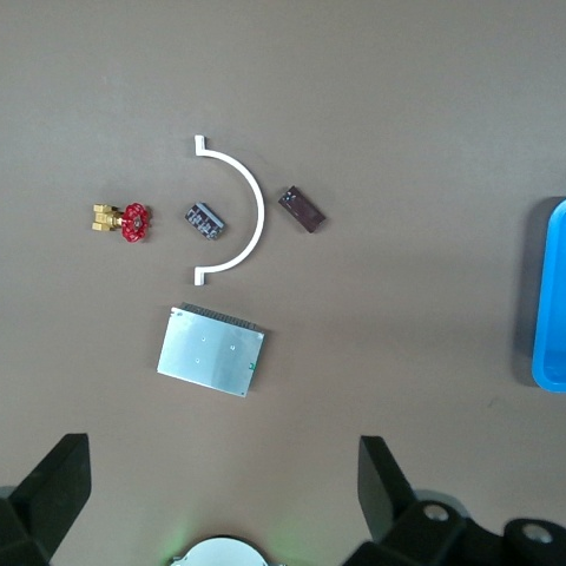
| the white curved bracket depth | 595 millimetres |
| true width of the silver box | 132 millimetres |
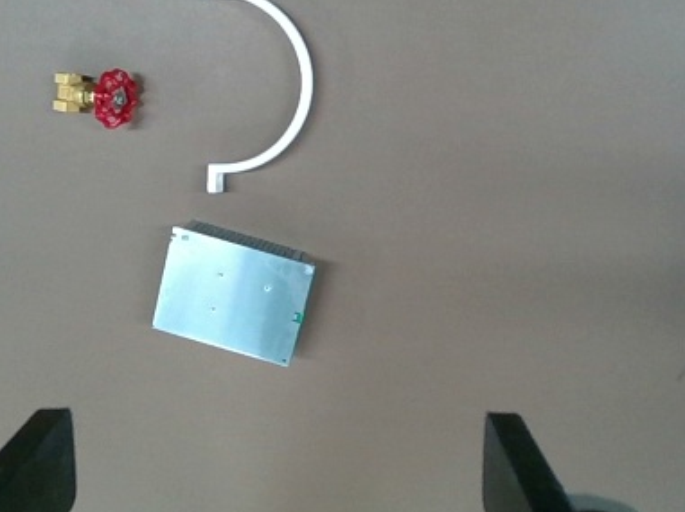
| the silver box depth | 618 millimetres |
